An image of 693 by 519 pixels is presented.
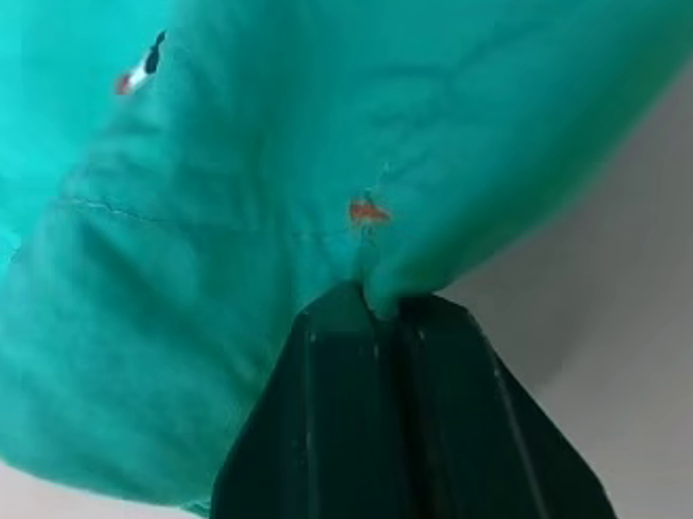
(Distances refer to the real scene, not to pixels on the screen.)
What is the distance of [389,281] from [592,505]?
33mm

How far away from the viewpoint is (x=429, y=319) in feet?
0.26

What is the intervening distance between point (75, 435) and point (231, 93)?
1.75 inches

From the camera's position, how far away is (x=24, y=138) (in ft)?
0.41

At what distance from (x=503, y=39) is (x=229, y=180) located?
3.5 cm

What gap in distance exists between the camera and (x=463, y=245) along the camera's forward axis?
0.09 meters

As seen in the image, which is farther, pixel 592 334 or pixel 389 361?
pixel 592 334

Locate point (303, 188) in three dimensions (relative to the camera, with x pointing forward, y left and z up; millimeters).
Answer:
(99, 5, 8)

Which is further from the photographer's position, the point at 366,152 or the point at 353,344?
the point at 366,152

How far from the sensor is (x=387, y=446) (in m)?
0.07

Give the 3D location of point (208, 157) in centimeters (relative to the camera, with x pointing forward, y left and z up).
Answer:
(9.7, 1.6, 1.2)

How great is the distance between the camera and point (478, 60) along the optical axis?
9.4 cm

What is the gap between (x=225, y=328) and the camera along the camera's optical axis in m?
0.10

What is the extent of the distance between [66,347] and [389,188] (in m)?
0.04

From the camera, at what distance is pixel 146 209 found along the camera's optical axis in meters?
0.10

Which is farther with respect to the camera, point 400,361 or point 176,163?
point 176,163

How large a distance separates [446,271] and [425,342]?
0.02 m

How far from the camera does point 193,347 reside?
96mm

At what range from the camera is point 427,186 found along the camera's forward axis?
0.307 feet

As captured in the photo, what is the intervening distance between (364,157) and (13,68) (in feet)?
0.21

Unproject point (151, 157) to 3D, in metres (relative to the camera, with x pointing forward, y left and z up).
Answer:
(0.098, 0.023, 0.012)
